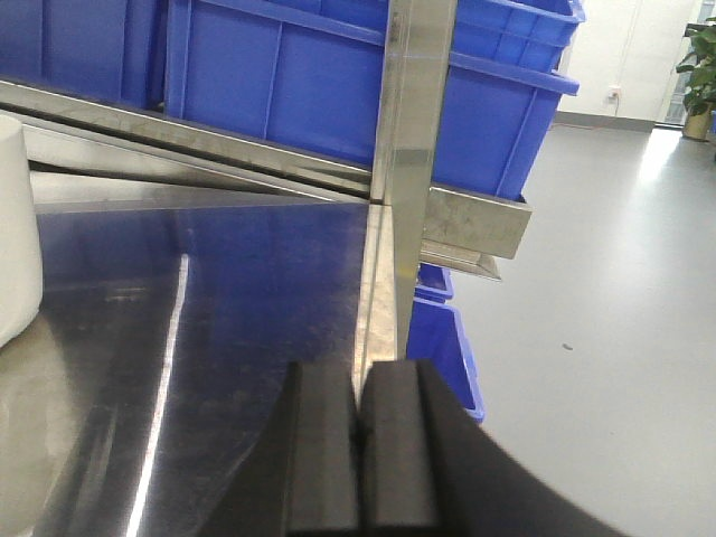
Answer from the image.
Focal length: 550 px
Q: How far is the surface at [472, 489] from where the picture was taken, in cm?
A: 7.3 centimeters
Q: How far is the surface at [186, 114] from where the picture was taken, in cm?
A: 63.2 centimeters
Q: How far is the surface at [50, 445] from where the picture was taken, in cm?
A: 26.5 centimeters
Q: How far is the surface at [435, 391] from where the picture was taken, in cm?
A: 10.2 centimeters
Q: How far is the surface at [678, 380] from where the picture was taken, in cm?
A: 201.0 centimeters
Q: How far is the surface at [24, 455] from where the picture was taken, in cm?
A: 25.8 centimeters
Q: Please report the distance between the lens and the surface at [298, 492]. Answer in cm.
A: 7.9 centimeters
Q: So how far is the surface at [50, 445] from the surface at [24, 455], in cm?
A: 1.1 centimeters
